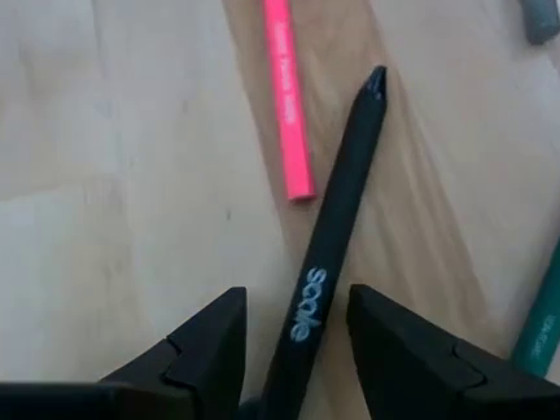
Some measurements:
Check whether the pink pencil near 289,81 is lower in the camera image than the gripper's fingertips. No.
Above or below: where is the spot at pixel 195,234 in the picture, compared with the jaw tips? Above.
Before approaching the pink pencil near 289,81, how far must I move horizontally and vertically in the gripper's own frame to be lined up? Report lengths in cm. 0.2 cm left, 5.6 cm up.
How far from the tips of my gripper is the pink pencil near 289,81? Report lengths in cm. ~6.7 cm.
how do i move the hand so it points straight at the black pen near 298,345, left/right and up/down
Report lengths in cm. 0.1 cm left, 0.6 cm down.
